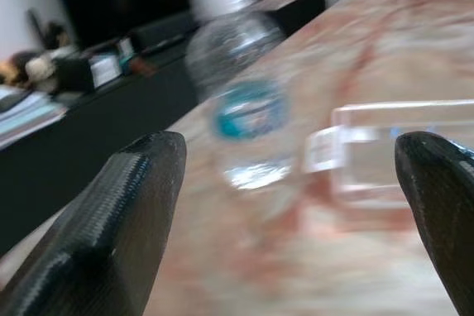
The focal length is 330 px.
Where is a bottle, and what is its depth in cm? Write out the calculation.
Position in the image: (251, 111)
Edges: (216, 136), (288, 126)
Size in the image = √((288 - 216)² + (136 - 126)²) = 73 px
Real size ≈ 4.8 cm
Depth = focal length × real size / size in the image = 330 × 4.8 / 73 = 21.7 cm
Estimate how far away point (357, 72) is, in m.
0.363
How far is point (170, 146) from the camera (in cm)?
8.8
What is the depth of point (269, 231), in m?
0.193
